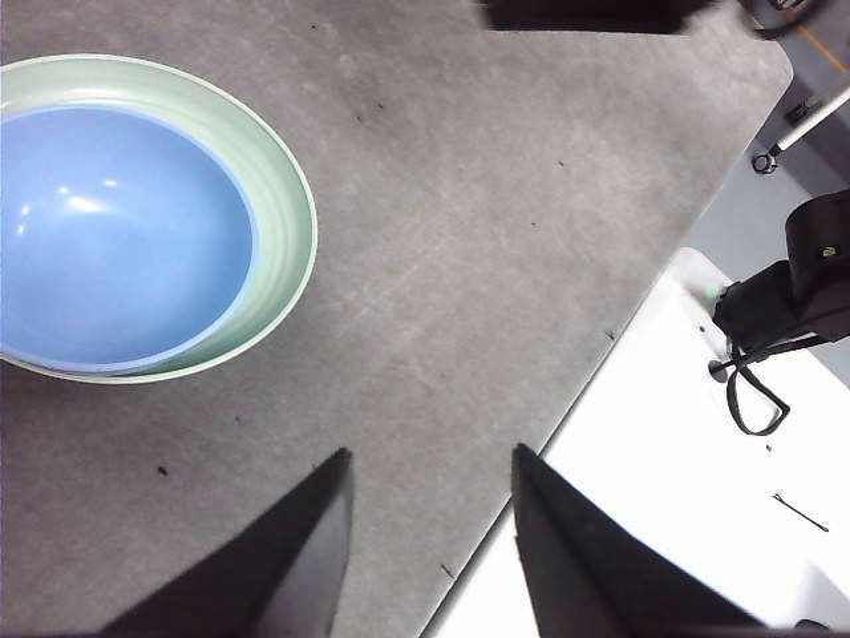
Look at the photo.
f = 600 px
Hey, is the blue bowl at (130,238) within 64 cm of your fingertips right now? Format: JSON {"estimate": true}
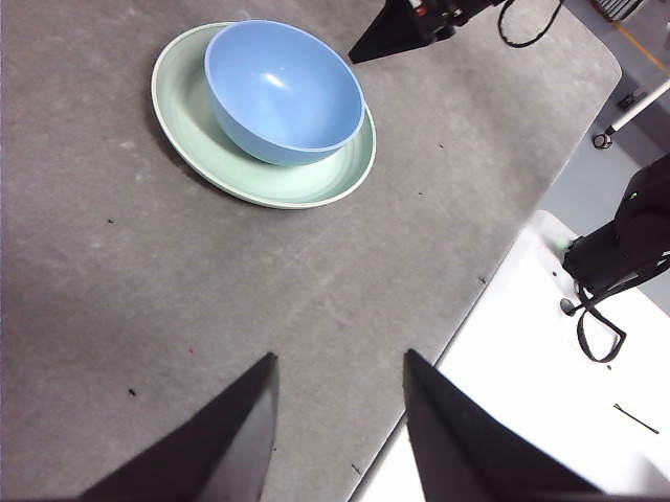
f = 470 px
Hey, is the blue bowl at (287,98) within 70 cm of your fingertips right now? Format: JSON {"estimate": true}
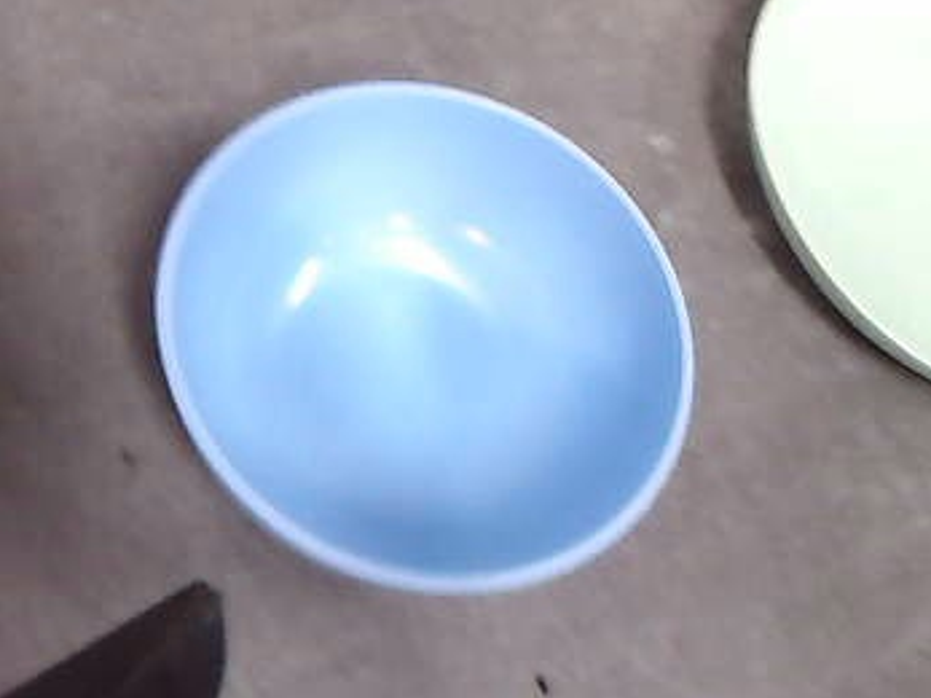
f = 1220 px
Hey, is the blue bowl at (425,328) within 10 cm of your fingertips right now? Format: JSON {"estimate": false}
